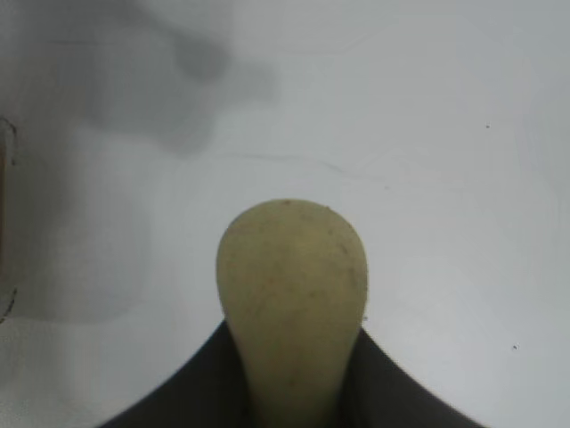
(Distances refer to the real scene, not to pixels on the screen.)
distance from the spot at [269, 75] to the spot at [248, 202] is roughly 8.2 cm
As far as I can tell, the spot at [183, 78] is 29.0 cm from the camera.
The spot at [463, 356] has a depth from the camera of 29.6 cm.
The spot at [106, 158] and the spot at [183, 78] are 7.1 cm apart.
